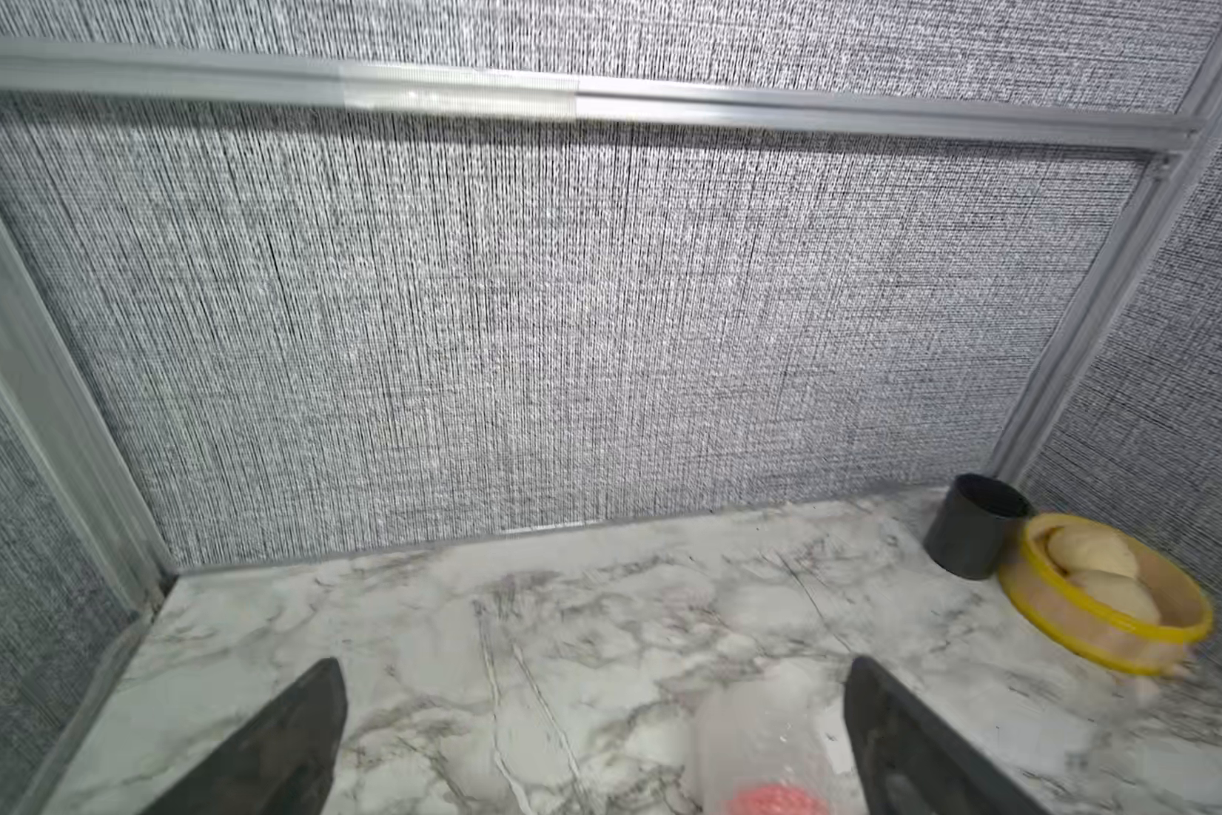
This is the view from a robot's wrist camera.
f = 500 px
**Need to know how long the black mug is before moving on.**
approx. 125 mm

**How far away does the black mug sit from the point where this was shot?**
approx. 572 mm

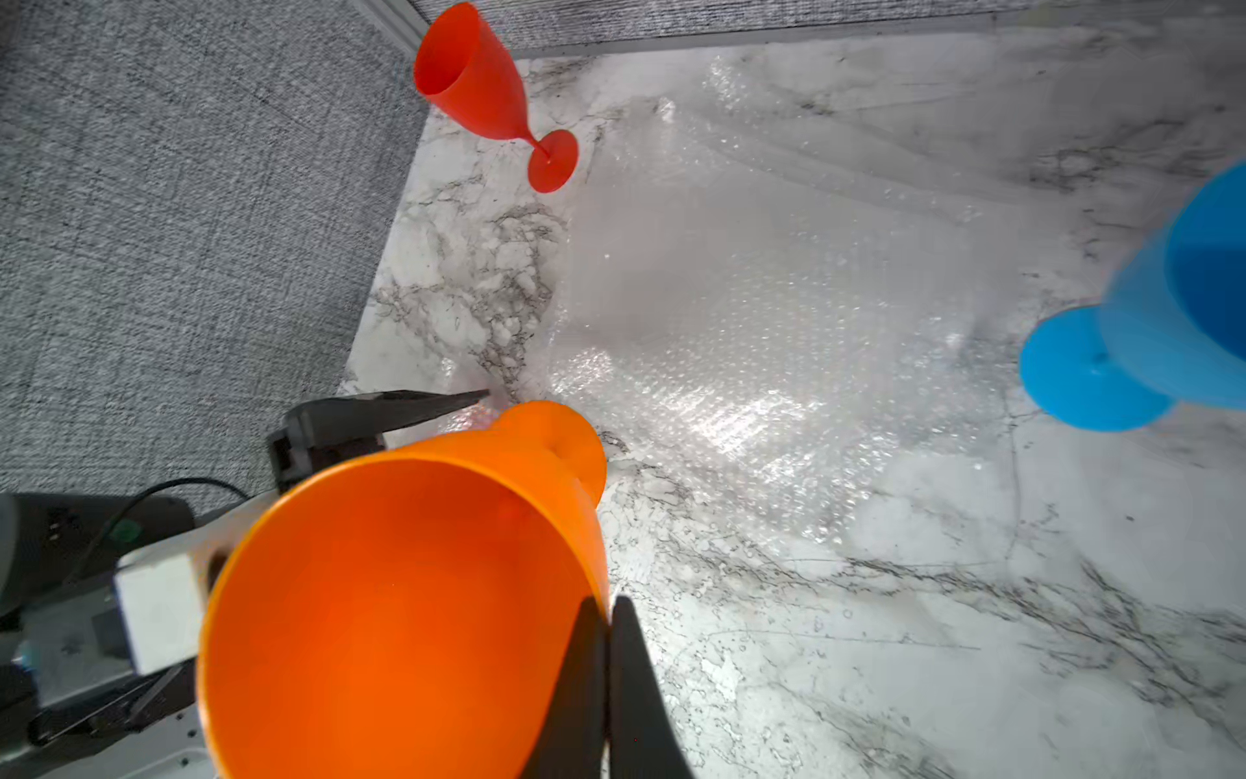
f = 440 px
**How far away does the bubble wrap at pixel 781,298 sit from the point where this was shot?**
approx. 383 mm

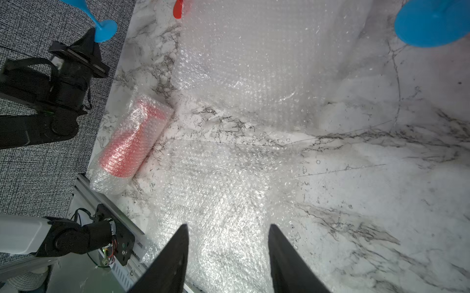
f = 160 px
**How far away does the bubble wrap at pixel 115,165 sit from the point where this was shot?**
approx. 392 mm

